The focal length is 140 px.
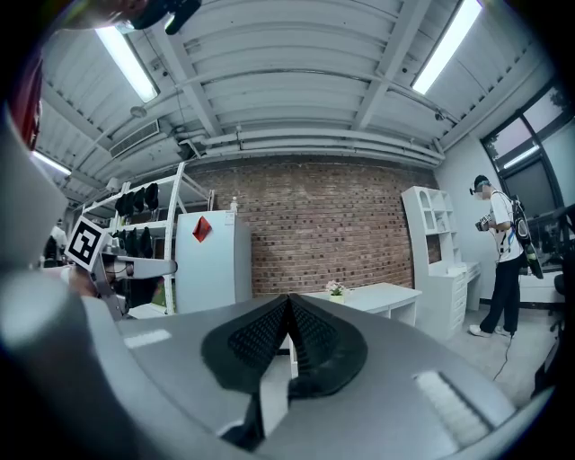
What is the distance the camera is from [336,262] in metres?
1.462

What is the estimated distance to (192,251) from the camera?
876 mm

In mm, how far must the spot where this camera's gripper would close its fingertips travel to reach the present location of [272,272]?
1410

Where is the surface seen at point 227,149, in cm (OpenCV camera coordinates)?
(-76.0, -98.2, 145.7)

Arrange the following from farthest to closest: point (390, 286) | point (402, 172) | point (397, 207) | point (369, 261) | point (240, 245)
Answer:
point (402, 172)
point (397, 207)
point (369, 261)
point (390, 286)
point (240, 245)

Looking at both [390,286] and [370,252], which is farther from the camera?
[370,252]

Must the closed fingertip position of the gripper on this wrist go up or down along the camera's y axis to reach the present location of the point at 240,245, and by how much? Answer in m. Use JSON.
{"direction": "down", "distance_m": 0.087}

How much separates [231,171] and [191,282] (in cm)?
146.6

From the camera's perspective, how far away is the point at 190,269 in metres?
0.851

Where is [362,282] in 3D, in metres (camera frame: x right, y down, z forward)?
(0.863, 0.635, 1.412)

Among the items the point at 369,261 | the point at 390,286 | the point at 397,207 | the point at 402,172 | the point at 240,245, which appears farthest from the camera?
the point at 402,172

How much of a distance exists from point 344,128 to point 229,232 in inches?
80.84

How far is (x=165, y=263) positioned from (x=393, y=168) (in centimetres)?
262.3

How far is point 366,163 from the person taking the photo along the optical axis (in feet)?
5.671

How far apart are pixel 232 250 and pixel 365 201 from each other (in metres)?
1.638

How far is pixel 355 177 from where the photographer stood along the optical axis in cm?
167.6

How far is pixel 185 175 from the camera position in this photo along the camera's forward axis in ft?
3.671

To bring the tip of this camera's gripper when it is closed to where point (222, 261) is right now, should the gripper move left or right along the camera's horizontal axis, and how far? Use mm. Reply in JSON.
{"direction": "left", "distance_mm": 455}

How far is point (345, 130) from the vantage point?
1298 mm

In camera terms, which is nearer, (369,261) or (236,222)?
(236,222)

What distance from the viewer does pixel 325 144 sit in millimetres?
1494

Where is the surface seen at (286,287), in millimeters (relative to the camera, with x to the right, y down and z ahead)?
(-31, 650, 1404)

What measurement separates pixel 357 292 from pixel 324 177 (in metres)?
1.414

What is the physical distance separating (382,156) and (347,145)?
2.447ft

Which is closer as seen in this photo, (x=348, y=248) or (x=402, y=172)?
(x=348, y=248)

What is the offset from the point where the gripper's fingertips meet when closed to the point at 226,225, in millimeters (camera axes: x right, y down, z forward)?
(-438, -71, 811)

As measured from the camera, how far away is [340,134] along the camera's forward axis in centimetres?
133.1
